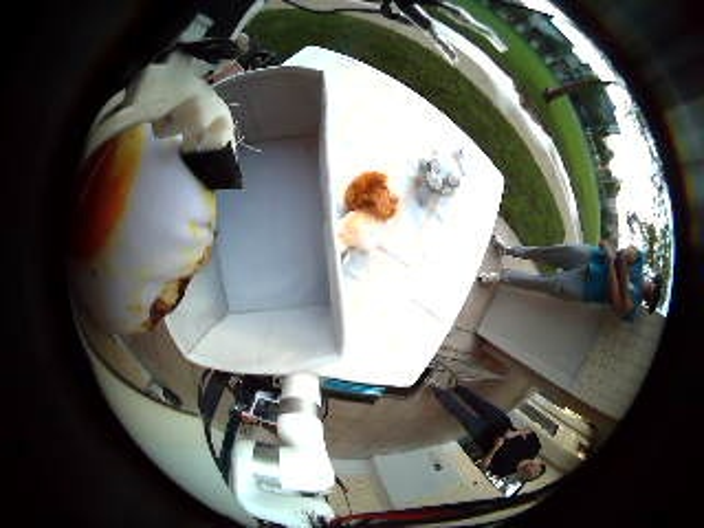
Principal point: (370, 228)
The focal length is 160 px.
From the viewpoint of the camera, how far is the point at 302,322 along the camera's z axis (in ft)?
0.78

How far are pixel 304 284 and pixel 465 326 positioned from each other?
68.57 inches

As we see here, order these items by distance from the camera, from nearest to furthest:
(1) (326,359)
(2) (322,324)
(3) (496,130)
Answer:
(1) (326,359)
(2) (322,324)
(3) (496,130)

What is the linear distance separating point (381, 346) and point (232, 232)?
0.40m

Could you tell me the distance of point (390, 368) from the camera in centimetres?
36.1

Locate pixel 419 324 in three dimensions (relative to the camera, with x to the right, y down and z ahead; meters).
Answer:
(0.127, 0.195, 0.368)

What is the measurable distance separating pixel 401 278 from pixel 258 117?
0.40 metres

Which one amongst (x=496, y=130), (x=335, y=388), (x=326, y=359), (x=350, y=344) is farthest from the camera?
(x=496, y=130)

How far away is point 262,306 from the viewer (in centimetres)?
26.9

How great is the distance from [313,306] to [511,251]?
1.89 m

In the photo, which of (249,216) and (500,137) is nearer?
(249,216)

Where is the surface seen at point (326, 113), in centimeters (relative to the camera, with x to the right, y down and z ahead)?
(-4.1, -13.3, 13.8)

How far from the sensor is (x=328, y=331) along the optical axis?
21.2 centimetres

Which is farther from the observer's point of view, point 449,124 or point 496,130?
point 496,130

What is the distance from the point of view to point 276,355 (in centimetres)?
16.4

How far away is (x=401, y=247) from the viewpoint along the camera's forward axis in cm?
34.0

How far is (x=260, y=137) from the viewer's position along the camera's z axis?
0.766 ft

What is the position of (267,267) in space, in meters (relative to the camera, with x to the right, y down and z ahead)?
(-0.179, 0.042, 0.269)

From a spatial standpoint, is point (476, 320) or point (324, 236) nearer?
point (324, 236)

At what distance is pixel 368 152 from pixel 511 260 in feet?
6.84

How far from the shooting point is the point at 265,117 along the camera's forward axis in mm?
190

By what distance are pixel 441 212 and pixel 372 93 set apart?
0.32 meters

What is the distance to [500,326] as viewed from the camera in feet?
4.07
